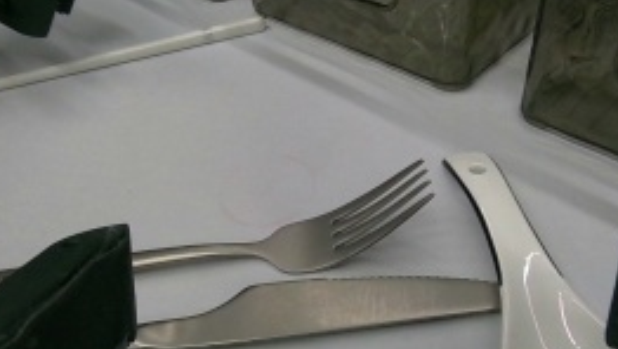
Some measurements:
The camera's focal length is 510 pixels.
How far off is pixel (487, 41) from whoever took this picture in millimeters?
229 mm
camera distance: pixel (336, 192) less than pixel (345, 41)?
yes
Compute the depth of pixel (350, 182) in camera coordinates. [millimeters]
201 mm
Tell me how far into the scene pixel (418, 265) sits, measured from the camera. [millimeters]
168 mm
